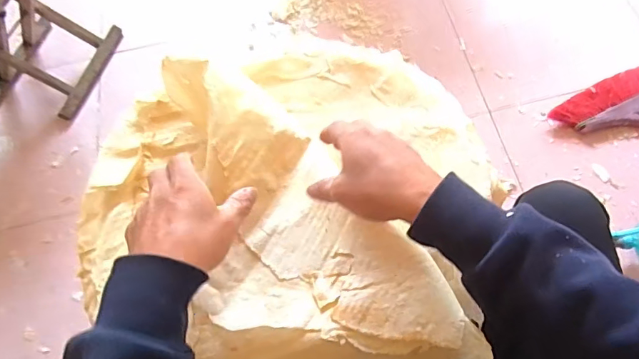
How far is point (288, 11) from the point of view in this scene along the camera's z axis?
1409 millimetres

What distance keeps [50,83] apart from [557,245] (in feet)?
4.63

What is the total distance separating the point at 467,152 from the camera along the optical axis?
0.50m

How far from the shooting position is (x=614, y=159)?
39.28 inches

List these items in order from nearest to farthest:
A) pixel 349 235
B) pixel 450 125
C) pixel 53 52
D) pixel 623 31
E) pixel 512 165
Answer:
pixel 349 235 → pixel 450 125 → pixel 512 165 → pixel 623 31 → pixel 53 52

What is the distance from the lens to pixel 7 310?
3.778 ft

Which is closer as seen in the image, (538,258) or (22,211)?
(538,258)

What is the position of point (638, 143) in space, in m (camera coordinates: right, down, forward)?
(0.760, -0.088, 1.004)

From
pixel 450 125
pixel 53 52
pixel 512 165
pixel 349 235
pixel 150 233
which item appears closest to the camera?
pixel 150 233

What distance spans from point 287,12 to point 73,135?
26.24 inches

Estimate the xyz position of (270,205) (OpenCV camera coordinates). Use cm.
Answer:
(-4.7, 2.8, 49.4)

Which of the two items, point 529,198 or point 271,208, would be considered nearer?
point 271,208

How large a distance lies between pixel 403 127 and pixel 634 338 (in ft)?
1.02

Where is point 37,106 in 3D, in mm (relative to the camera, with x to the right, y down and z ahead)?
(-723, -186, 1386)

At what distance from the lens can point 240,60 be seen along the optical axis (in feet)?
4.21

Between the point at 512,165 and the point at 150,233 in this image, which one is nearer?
the point at 150,233

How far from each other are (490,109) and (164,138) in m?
0.85

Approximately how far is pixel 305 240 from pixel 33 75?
117.9 cm

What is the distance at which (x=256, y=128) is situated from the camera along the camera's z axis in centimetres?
50.1

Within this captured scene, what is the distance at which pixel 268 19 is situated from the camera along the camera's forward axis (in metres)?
1.41

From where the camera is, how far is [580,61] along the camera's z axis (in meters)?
1.15

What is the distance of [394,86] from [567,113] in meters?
0.72

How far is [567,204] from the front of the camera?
53.1 cm
